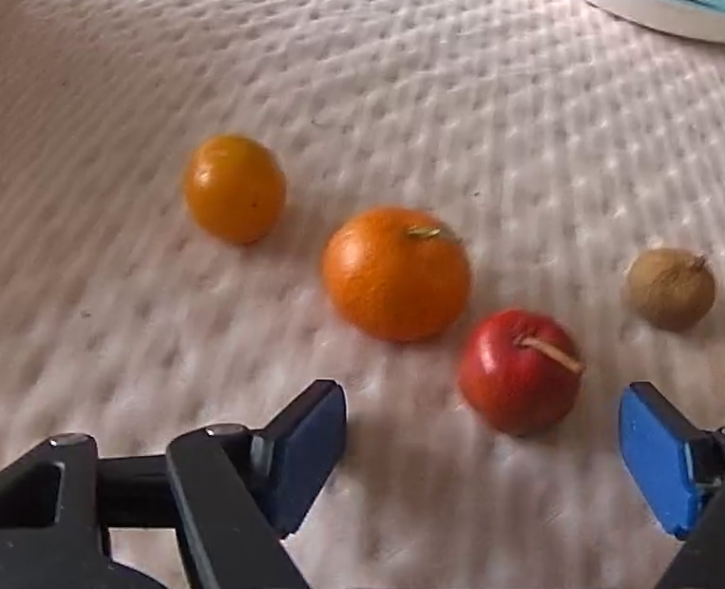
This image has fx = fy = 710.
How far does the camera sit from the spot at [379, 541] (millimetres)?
approximately 152 millimetres
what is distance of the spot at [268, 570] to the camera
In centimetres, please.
approximately 7.1 centimetres
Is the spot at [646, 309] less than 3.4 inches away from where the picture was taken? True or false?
false
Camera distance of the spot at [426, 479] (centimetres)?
approximately 16.4 centimetres
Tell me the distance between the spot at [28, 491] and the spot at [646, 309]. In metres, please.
approximately 0.166 metres
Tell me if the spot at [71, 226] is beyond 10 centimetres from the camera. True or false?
true
